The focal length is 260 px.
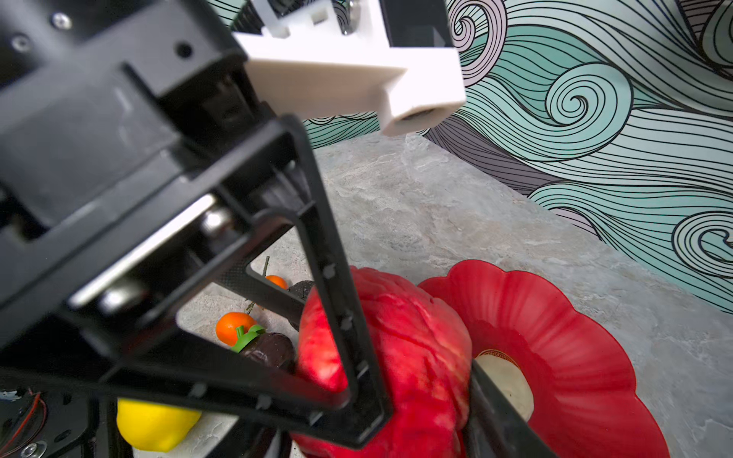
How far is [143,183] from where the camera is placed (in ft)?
0.146

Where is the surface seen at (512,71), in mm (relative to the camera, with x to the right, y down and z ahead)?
(286, -306, 546)

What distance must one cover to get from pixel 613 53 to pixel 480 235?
1.148 feet

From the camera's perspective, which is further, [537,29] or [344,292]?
[537,29]

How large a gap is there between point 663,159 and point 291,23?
59.9 centimetres

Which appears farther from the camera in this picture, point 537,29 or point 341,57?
point 537,29

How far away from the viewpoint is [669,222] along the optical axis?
0.439 m

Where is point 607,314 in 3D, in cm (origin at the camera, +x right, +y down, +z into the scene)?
(34.3, 12.4, 38.4)

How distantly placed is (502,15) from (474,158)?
0.924 ft

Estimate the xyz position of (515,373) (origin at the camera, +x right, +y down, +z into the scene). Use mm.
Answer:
(136, 136, 253)

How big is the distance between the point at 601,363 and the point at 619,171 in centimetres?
35.0

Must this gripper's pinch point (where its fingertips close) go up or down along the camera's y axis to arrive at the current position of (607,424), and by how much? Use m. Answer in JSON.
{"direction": "down", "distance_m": 0.138}

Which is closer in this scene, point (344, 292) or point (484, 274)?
point (344, 292)

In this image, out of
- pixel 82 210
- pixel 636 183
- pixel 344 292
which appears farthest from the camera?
pixel 636 183

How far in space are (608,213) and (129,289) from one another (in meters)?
0.672

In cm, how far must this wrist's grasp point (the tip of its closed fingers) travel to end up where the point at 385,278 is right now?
3.2

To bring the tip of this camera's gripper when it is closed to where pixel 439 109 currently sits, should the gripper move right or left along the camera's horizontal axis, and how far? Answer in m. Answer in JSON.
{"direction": "right", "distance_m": 0.027}

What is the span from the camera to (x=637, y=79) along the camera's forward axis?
0.413m

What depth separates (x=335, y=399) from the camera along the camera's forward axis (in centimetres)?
7.2

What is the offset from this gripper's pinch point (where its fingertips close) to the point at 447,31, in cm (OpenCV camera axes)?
(2.8, -12.0, 0.4)

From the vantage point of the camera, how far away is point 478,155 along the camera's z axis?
2.198ft

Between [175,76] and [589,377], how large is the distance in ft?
1.358

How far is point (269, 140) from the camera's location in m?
0.050

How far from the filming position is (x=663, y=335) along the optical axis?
14.42 inches

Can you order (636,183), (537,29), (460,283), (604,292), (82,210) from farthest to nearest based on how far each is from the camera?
1. (537,29)
2. (636,183)
3. (604,292)
4. (460,283)
5. (82,210)

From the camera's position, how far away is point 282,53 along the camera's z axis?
0.076 metres

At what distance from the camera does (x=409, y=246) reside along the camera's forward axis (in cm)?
44.5
